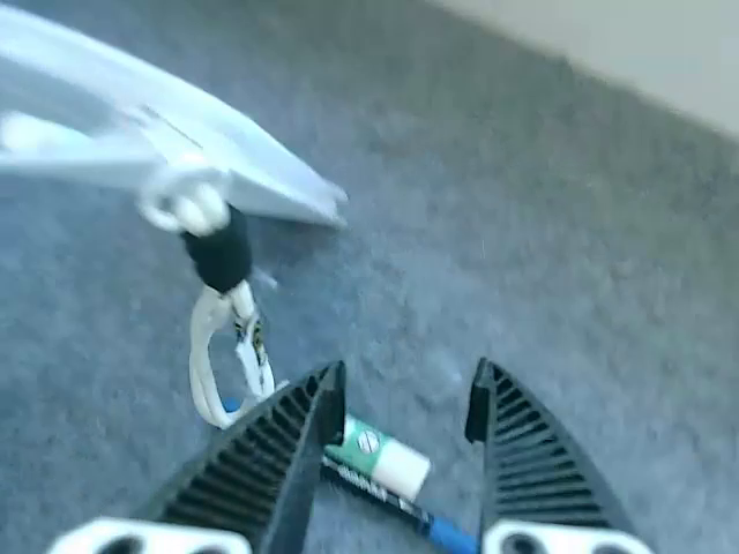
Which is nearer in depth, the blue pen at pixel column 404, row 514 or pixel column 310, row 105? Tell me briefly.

Looks like the blue pen at pixel column 404, row 514.

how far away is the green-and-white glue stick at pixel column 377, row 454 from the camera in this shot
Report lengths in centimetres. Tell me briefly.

23.7 cm.

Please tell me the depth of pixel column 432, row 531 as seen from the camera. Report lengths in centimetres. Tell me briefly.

Roughly 22.6 cm.

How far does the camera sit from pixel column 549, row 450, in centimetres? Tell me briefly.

About 9.4 cm from the camera.

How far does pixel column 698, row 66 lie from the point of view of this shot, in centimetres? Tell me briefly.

Approximately 37.6 cm.

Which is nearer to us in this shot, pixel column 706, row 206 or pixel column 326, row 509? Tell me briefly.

Pixel column 326, row 509, it seems.

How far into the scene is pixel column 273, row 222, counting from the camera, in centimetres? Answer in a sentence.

The camera is 33.3 cm from pixel column 273, row 222.

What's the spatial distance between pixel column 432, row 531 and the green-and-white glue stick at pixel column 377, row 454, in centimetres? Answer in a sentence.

The distance is about 4.0 cm.

